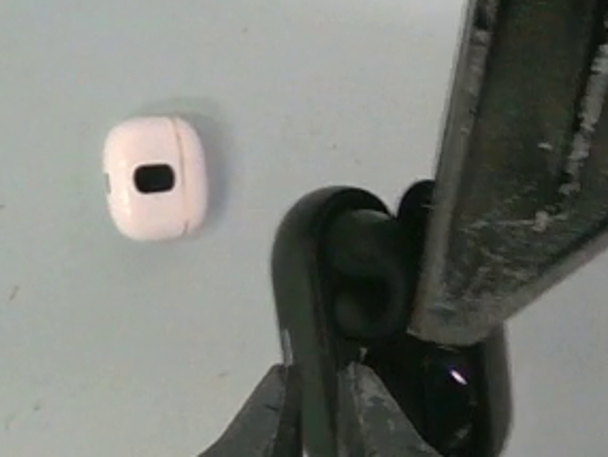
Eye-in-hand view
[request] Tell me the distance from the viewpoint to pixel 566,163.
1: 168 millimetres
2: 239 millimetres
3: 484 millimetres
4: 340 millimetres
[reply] 1
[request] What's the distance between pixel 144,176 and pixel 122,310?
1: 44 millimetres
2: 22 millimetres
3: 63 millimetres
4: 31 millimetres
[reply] 3
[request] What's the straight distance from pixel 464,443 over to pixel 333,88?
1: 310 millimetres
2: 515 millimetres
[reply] 1
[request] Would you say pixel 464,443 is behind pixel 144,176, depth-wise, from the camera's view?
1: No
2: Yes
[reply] 1
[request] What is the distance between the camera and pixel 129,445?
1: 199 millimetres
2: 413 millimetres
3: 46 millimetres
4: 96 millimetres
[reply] 2
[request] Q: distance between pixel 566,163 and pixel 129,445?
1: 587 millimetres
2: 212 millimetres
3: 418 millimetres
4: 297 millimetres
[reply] 4
